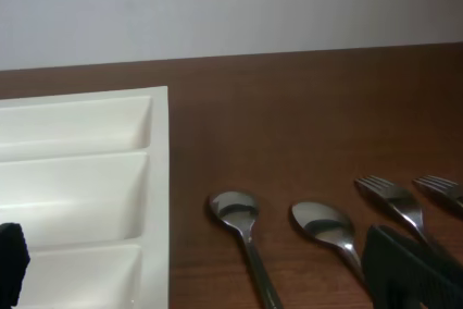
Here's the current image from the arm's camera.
1. Compared with the jaws, is the spoon near (233,205) on the left or the right?
right
2. What's the straight-line gap from fingertip to the utensil near (450,194)?
0.323 m
3. What advance is still needed to bring the fingertips level with the spoon near (233,205)?
0.185 m
